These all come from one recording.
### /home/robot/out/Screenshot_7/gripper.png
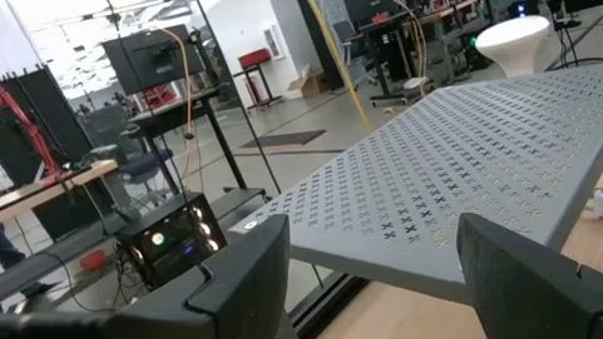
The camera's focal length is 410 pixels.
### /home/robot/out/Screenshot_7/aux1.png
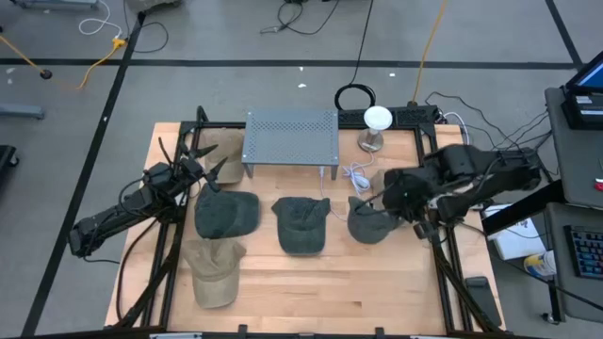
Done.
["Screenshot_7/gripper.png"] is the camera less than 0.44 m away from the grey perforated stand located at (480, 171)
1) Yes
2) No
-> 1) Yes
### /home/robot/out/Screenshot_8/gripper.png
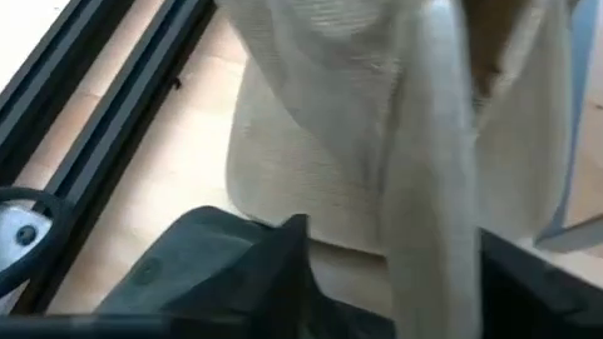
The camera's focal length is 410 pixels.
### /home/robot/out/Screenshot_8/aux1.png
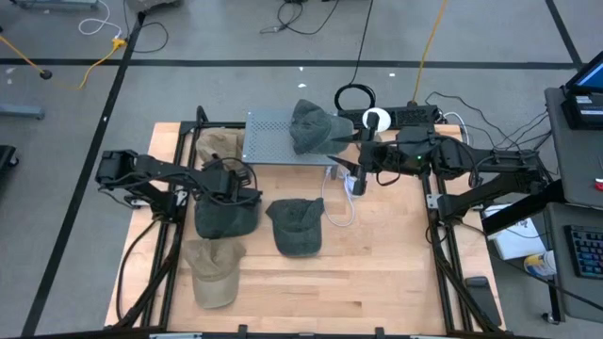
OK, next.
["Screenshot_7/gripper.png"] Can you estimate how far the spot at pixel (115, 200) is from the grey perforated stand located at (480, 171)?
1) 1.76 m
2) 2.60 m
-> 2) 2.60 m
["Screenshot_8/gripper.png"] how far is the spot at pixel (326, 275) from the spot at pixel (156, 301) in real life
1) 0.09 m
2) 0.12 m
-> 1) 0.09 m
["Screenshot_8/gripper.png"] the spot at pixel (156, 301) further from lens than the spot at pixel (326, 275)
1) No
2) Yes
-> 1) No
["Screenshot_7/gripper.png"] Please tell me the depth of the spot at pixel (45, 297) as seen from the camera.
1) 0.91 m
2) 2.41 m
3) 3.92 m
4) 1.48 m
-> 2) 2.41 m
